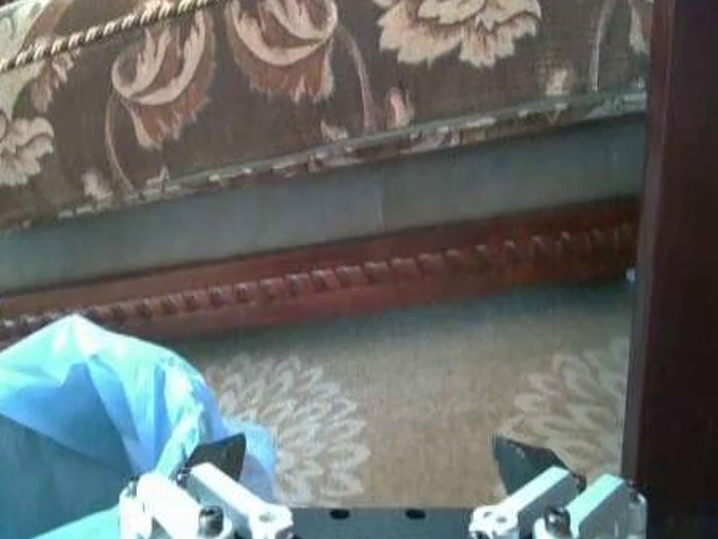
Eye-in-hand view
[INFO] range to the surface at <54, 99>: 63 cm.
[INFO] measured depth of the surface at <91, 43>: 62 cm.
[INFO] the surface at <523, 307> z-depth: 87 cm.
